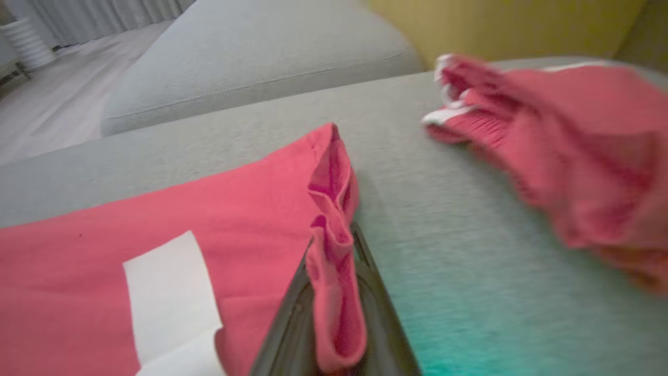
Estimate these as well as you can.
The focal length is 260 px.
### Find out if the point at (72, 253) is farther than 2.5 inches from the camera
yep

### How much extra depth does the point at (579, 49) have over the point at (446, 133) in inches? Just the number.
8.3

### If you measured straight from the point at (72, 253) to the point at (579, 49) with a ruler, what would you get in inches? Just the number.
24.1

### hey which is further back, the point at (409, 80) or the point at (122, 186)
point at (409, 80)

